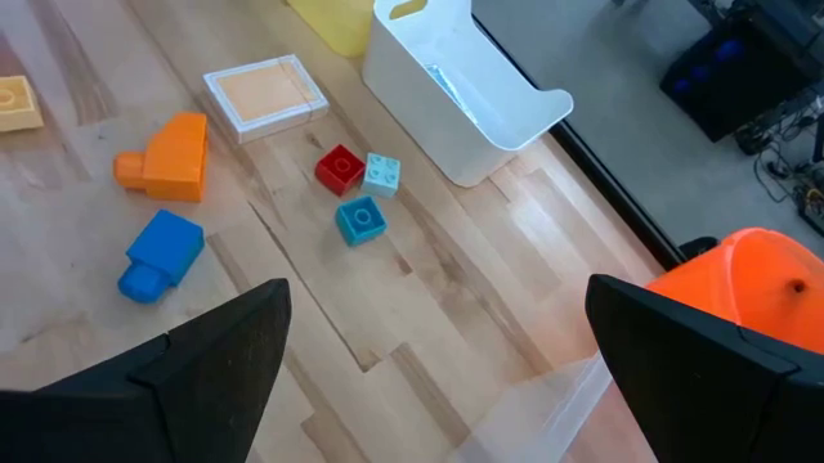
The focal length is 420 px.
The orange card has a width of four inches.
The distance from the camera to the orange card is fifteen inches.
